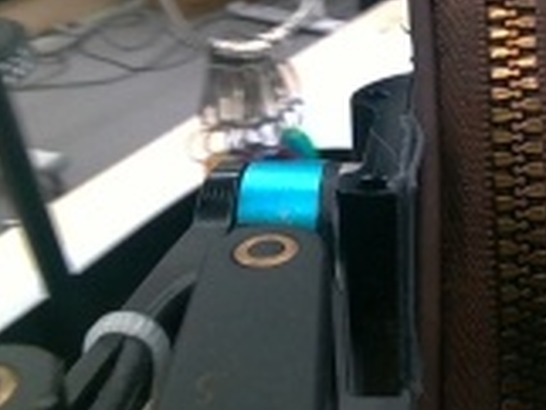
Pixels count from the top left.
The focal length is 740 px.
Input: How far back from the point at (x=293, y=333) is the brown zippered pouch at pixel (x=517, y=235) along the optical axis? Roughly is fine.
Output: Approximately 24mm.
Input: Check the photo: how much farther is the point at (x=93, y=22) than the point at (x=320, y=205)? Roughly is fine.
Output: Just about 2573mm.
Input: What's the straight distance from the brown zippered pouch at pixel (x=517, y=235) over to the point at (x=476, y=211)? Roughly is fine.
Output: Somewhere around 6mm.
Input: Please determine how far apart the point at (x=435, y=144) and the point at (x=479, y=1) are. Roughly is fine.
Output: Somewhere around 19mm.
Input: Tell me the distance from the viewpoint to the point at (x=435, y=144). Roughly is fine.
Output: Close to 88mm.
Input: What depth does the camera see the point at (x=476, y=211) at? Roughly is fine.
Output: That's 89mm.
